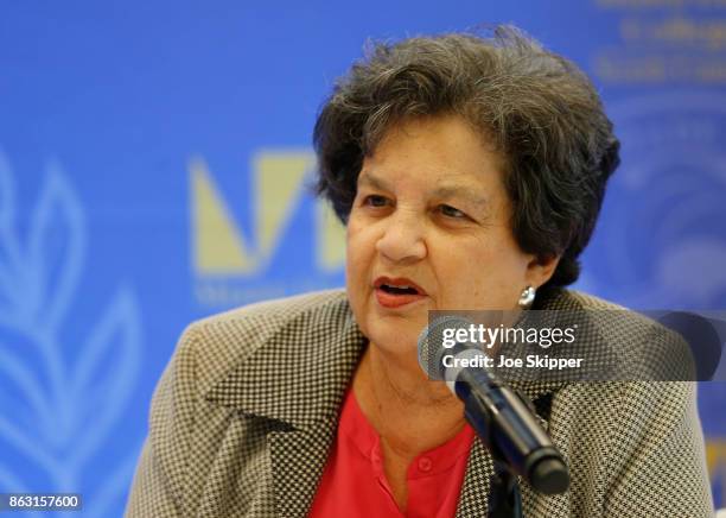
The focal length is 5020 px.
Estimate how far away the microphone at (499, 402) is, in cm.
324.2
